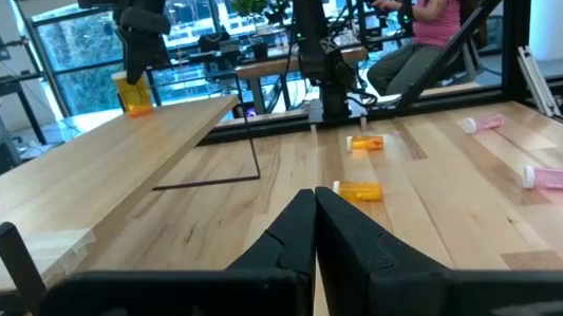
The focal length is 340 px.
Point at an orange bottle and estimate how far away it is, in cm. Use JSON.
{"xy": [133, 95], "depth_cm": 49.0}
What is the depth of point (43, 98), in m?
4.127
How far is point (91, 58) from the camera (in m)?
4.318
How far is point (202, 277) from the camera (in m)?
0.036
